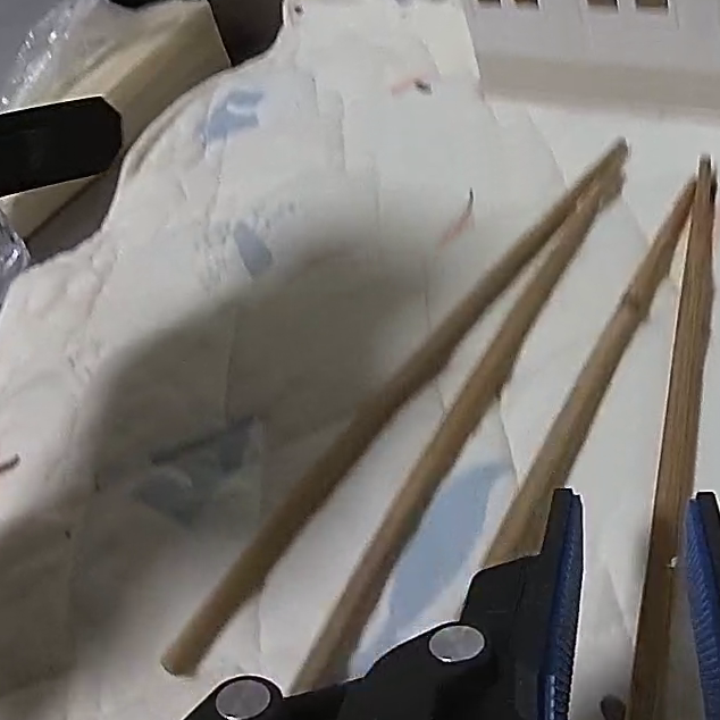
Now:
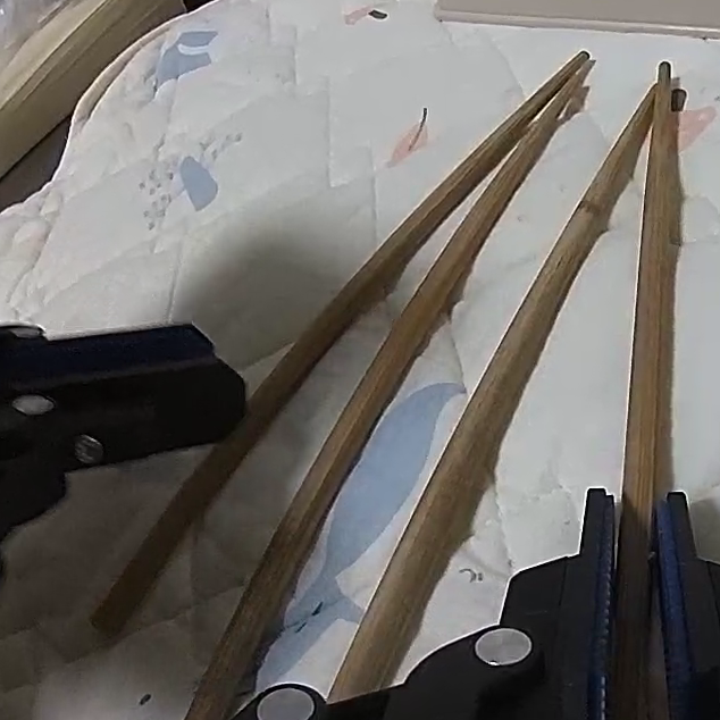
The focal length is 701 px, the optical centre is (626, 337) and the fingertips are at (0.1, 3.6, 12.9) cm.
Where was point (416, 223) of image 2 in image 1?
[466, 308]
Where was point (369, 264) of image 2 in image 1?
[423, 346]
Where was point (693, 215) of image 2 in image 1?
out of view
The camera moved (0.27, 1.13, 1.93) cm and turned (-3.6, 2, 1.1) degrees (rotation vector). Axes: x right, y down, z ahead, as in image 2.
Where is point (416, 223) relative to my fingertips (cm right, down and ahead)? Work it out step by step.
Match in image 1: (466, 308)
Lens distortion: too large to triangulate
Depth: about 19.8 cm
Right of the camera: about -6.2 cm
Down from the camera: about -3.4 cm
Offset = (right, down, depth) - fingertips = (-6.2, -3.4, 19.8) - (0.1, 3.6, 12.9) = (-6.3, -7.0, 6.9) cm
Is that point where the fingertips would close? no
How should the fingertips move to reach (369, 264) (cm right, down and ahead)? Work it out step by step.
Match in image 1: (423, 346)
Lens distortion: too large to triangulate
Depth: about 18.8 cm
Right of the camera: about -7.3 cm
Down from the camera: about -2.1 cm
Offset = (right, down, depth) - fingertips = (-7.3, -2.1, 18.8) - (0.1, 3.6, 12.9) = (-7.4, -5.7, 5.9) cm
Is that point where the fingertips would close? no
